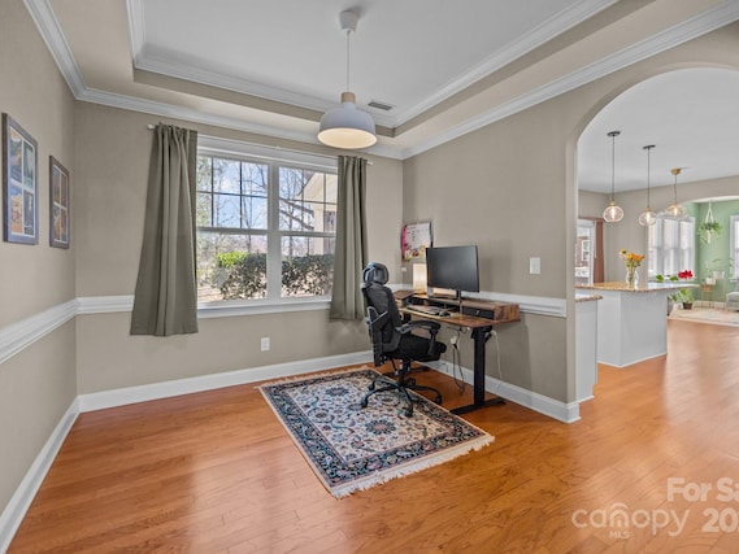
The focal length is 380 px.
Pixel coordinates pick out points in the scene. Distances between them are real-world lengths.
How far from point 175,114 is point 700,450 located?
4.68m

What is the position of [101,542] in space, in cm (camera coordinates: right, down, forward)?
(-116, 116, 172)

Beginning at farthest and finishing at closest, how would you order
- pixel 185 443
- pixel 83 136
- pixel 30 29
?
1. pixel 83 136
2. pixel 185 443
3. pixel 30 29

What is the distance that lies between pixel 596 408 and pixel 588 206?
18.5ft

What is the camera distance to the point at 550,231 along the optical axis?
2.94 meters

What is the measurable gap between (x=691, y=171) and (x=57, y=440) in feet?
28.0

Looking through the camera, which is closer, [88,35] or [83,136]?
[88,35]

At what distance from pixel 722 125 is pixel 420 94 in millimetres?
3555

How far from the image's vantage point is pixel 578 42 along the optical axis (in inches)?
90.0

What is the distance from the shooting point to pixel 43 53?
225cm

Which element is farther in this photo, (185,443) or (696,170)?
(696,170)

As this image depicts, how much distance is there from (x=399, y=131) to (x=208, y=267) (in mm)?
2372

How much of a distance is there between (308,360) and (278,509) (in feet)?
7.18

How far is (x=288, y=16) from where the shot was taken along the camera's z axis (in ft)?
7.83

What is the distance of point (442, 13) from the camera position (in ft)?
7.59

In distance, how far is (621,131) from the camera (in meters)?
4.34

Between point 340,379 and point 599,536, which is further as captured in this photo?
point 340,379

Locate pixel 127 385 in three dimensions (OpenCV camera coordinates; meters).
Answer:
(-2.01, 0.91, 3.29)

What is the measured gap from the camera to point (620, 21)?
2065 mm

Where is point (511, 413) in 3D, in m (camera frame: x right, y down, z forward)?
(1.14, 1.09, 3.02)

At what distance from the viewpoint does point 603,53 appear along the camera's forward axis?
2419mm

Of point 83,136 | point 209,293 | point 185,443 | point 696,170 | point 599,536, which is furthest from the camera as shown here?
point 696,170

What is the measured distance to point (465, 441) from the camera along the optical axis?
2527mm
